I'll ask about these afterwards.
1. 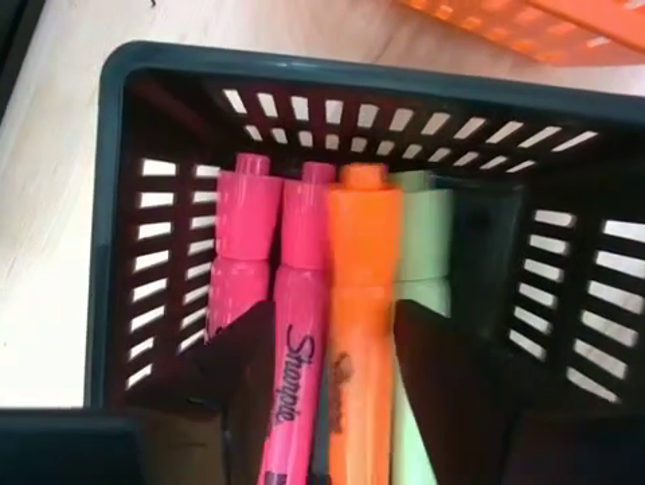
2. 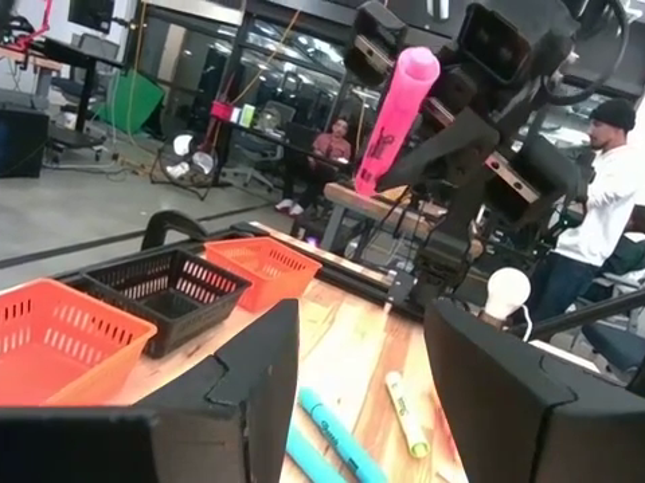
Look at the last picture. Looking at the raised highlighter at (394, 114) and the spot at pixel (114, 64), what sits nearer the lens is the raised highlighter at (394, 114).
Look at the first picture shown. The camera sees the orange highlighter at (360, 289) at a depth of 10.0 cm.
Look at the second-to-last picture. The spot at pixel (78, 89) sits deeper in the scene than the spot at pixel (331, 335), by 2.2 cm.
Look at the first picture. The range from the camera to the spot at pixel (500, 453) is 6.4 cm.
